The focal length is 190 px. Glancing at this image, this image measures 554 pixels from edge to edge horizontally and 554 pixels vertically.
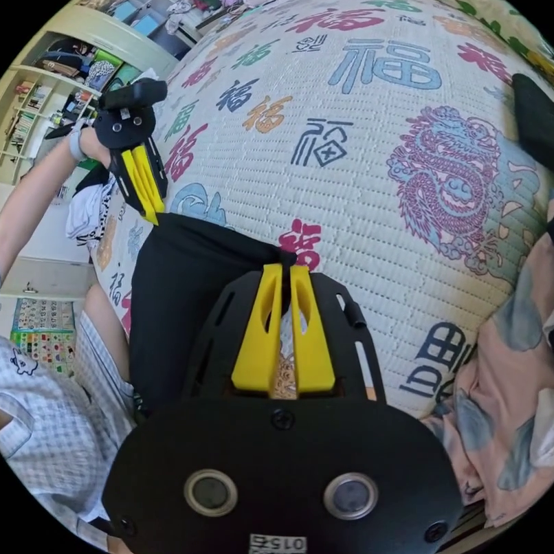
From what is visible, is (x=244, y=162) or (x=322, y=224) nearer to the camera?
(x=322, y=224)

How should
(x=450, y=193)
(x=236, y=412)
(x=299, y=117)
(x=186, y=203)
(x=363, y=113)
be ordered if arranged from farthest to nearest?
(x=186, y=203), (x=299, y=117), (x=363, y=113), (x=450, y=193), (x=236, y=412)

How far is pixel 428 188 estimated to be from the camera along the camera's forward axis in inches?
4.54

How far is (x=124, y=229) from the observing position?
1.263ft

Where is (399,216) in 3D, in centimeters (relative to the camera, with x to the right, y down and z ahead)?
(9.6, -4.7, 12.8)

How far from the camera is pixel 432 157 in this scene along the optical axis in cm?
11.1

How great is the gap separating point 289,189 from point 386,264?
0.113m

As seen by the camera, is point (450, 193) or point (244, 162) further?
point (244, 162)

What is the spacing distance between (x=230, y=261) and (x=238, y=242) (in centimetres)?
2.3

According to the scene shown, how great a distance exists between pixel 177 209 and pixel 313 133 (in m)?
0.215

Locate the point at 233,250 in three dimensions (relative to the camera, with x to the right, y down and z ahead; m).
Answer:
(-0.047, -0.028, 0.201)

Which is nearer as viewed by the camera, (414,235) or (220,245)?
(414,235)

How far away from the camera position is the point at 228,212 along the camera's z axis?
8.24 inches

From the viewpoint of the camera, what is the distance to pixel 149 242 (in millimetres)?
290

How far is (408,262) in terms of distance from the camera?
0.125 meters

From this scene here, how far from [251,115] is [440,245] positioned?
26.8 cm

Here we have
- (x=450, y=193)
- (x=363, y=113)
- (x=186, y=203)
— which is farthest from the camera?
(x=186, y=203)

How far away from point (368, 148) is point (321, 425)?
0.196 metres

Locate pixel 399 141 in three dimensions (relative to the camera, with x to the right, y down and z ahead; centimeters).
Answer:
(10.8, -12.1, 12.4)

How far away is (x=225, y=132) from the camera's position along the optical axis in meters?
0.223

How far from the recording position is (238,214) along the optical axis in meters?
0.202

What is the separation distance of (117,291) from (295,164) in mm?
475

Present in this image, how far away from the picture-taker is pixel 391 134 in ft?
0.417
